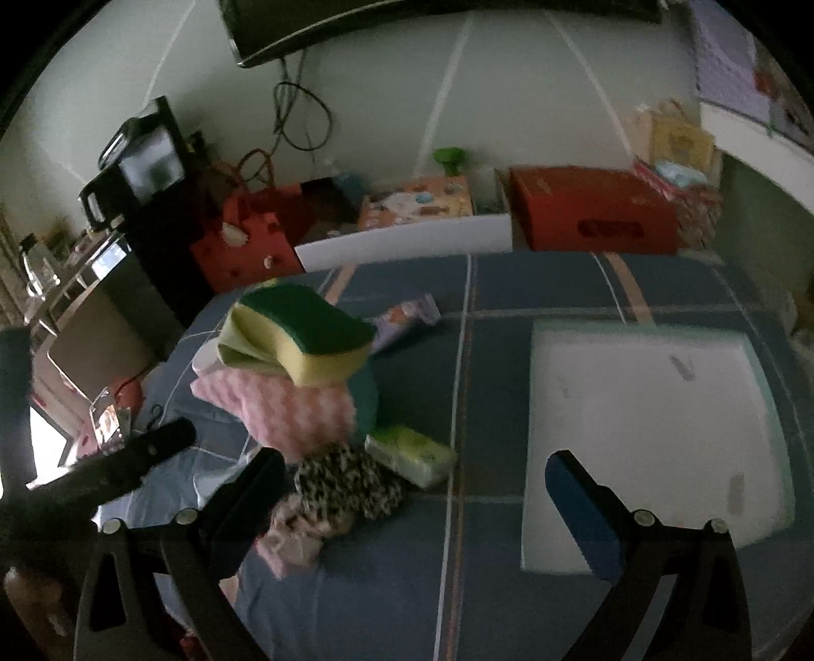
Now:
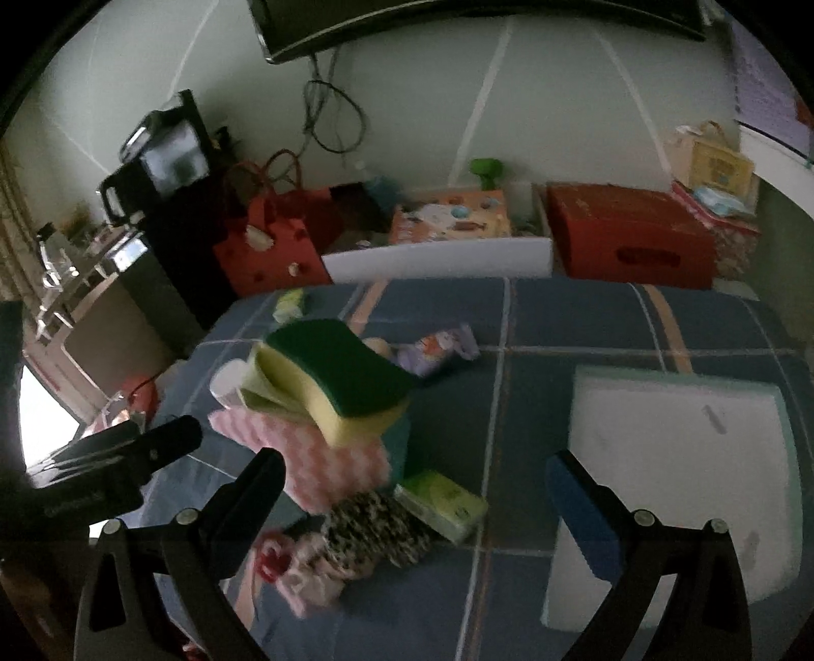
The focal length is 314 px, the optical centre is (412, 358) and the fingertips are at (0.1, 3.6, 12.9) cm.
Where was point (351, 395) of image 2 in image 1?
[316, 338]
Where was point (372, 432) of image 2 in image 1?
[337, 376]
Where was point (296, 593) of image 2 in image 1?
[275, 552]
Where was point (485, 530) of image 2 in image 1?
[456, 479]
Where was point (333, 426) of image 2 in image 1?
[300, 366]
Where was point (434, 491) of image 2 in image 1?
[402, 441]
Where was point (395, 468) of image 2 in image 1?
[362, 415]
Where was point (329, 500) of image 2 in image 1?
[300, 447]
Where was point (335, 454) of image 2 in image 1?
[304, 401]
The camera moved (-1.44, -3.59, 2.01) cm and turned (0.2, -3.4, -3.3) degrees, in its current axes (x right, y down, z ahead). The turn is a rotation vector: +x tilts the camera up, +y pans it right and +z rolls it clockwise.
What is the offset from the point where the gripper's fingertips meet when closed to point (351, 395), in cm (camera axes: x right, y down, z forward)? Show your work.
In image 1: (316, 338)
Lens distortion: small
Corrected for the turn = (316, 338) rotated by (-0.2, 3.4, 3.3) degrees = (337, 335)
Shift in y = 335 − 395 = -60 px
Pixels from centre = 335 − 358 = -23 px
Depth = (focal length × move down − pixels from centre × move ahead) / shift = (314 × (-3.59) − (-23) × 2.01) / (-60) = (-1127.26 − (-46.23)) / (-60) = -1081.03 / (-60) = 18.0 cm
Right of the camera = (x − centre x) × depth / focal length = (351 − 412) × 18.0 / 314 = -3.5 cm
Down from the camera = (y − centre y) × depth / focal length = (395 − 358) × 18.0 / 314 = 2.1 cm
Offset = (right, down, depth) − fingertips = (-3.5, 2.1, 18.0) − (0.1, 3.6, 12.9) = (-3.6, -1.5, 5.1) cm
Between the fingers? no
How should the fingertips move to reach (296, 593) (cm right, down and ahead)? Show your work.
In image 1: (275, 552)
Lens distortion: too large to triangulate
Depth ≈ 18.6 cm
Right of the camera ≈ -9.2 cm
Down from the camera ≈ 18.7 cm
Offset = (right, down, depth) − fingertips = (-9.2, 18.7, 18.6) − (0.1, 3.6, 12.9) = (-9.3, 15.1, 5.7) cm
Between the fingers? no
